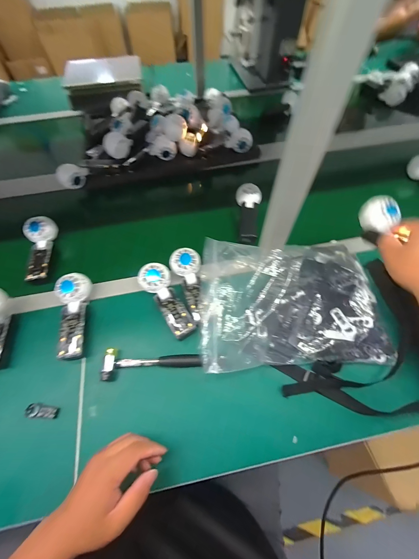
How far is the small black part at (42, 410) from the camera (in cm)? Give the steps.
Edges: (25, 410), (59, 412)
Physical size ≈ 6.1 cm
Size in the image = sqrt((59 - 25)^2 + (412 - 410)^2) = 34 px
Focal length ≈ 230 px
Distance = focal length * physical size / size in the image = 230 * 6.1 / 34 = 41.3 cm
